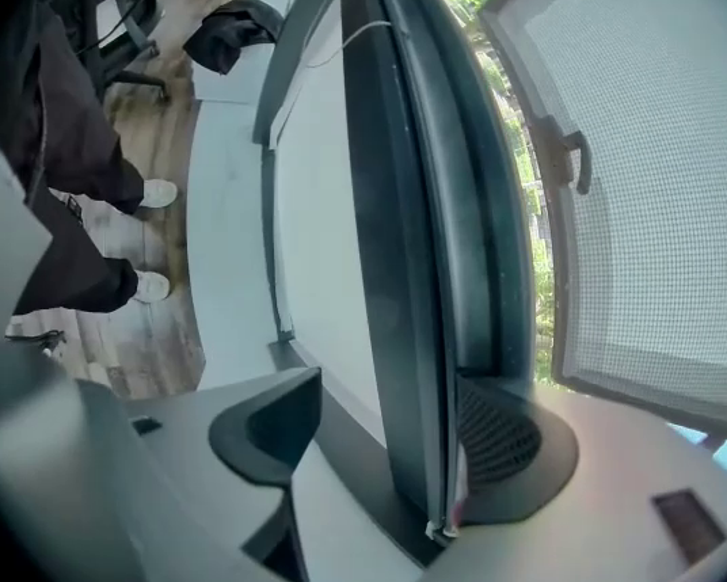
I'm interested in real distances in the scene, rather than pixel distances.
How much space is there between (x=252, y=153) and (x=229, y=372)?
900mm

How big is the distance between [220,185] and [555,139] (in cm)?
106.3

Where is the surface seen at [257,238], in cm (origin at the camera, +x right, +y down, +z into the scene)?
(-44.7, -21.2, 79.7)

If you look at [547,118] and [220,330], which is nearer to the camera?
[547,118]

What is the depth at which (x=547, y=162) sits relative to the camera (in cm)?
20.6

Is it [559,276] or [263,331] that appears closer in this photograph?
[559,276]

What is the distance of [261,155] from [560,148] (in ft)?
3.42

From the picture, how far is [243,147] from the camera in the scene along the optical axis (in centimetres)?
72.8

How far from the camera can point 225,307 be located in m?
0.76

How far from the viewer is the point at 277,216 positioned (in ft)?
2.67

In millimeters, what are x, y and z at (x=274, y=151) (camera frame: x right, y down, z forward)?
(-422, -623, 784)

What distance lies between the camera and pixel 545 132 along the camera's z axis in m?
0.19

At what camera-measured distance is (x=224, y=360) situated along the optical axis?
0.74m

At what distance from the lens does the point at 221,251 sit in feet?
2.42

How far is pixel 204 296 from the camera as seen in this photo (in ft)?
2.35

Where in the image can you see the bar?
(407, 295)

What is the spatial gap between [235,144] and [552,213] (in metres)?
1.13

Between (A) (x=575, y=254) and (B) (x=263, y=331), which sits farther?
(B) (x=263, y=331)
